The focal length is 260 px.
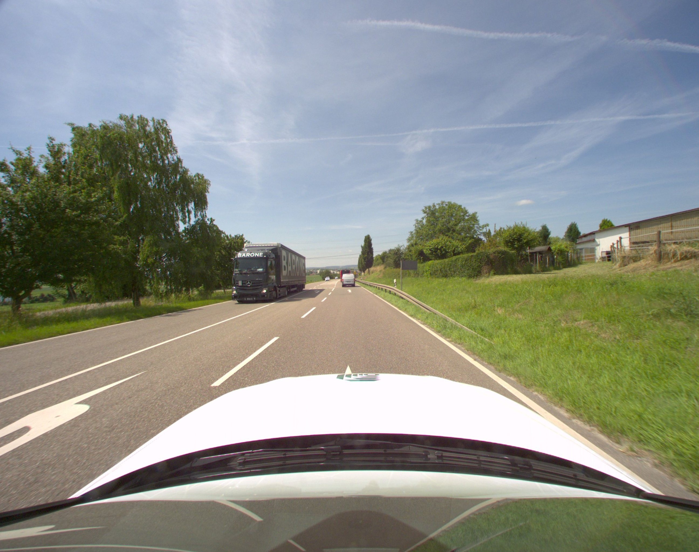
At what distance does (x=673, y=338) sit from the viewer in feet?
12.7

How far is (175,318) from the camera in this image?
10.8m

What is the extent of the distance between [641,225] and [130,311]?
6177cm

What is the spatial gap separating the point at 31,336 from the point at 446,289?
1601 cm

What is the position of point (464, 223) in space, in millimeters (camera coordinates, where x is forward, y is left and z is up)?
(39690, -16746, 7647)

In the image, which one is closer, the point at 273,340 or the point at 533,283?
the point at 273,340

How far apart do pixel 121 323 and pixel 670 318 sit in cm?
1519

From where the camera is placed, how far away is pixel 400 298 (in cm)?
1484

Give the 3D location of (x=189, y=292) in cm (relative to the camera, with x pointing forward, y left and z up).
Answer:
(1766, 1115, -123)

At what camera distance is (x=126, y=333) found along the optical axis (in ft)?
25.3

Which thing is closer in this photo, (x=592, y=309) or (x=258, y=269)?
(x=592, y=309)

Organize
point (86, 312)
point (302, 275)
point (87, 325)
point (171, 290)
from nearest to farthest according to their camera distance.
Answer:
1. point (87, 325)
2. point (86, 312)
3. point (171, 290)
4. point (302, 275)

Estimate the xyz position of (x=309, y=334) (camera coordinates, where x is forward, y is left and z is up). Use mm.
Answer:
(6926, 1187, -1564)

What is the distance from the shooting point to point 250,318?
32.4ft

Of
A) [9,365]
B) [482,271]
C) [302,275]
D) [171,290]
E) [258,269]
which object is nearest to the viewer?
[9,365]

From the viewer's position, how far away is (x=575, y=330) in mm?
5159

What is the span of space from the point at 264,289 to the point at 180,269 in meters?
6.61

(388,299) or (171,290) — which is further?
(171,290)

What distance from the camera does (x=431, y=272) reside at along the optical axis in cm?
2283

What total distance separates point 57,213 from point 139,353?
32.3 feet

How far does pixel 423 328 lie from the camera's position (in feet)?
23.9

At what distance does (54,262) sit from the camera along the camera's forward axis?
1130 cm

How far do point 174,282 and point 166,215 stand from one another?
20.9 ft
